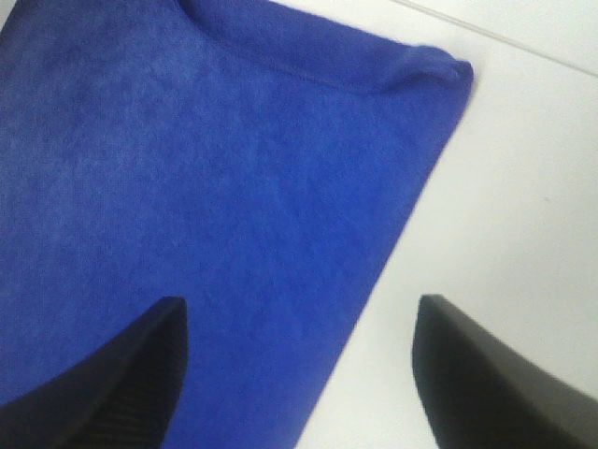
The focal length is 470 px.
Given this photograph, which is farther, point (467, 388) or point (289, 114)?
point (289, 114)

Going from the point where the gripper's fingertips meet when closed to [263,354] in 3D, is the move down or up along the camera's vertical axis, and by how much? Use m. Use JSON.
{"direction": "down", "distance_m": 0.061}

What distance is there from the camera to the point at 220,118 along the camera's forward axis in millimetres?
327

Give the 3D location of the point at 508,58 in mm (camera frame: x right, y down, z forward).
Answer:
(136, -97, 307)

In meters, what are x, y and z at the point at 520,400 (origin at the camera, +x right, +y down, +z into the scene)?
(0.034, 0.030, 0.073)

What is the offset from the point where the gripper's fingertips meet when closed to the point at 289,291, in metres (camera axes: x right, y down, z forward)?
(-0.007, 0.023, 0.183)

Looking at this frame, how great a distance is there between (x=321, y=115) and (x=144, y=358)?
24.6cm

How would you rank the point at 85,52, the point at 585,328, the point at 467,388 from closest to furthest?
the point at 467,388, the point at 585,328, the point at 85,52

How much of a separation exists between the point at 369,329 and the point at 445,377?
20.1 centimetres

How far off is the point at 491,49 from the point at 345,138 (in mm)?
112

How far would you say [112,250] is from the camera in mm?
325

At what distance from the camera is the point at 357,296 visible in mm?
298

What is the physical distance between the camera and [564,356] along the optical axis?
0.279 metres

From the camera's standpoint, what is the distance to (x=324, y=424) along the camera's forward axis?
0.294 meters

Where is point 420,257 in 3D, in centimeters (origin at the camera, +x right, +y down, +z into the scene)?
(7.7, 3.1, 29.8)

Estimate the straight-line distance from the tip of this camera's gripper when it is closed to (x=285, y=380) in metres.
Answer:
0.191

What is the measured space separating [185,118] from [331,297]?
0.161 m

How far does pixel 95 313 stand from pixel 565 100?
33.8cm

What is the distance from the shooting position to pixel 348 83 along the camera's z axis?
1.027 ft

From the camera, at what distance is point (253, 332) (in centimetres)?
30.2

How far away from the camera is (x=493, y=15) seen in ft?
1.027

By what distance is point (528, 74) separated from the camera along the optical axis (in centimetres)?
30.3

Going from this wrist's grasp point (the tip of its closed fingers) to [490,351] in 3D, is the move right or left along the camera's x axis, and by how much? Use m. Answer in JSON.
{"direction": "right", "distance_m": 0.036}

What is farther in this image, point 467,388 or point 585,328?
point 585,328

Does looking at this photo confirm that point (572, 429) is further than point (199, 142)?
No

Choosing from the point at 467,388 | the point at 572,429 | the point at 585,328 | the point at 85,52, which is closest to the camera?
the point at 572,429

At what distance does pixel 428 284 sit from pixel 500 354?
21.2cm
